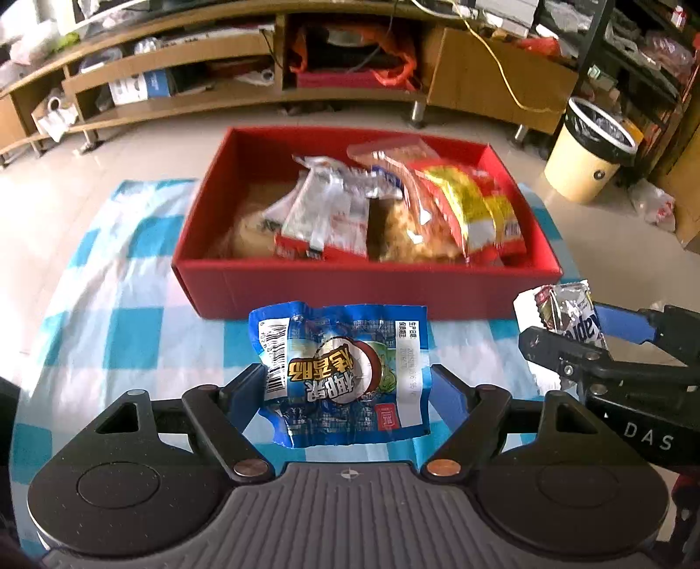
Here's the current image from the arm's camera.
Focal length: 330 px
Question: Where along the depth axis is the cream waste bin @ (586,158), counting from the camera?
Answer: 68.7 centimeters

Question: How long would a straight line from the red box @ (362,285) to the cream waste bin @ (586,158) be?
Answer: 90.5 centimeters

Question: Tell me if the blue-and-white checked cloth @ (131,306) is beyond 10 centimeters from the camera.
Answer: yes

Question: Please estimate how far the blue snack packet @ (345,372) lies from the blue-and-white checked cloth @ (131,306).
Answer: 21.4 centimeters

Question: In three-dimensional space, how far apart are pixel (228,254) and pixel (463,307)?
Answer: 18.6 centimeters

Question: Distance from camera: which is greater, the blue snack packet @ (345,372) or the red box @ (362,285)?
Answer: the red box

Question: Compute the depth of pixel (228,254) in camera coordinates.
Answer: 23.7 centimeters

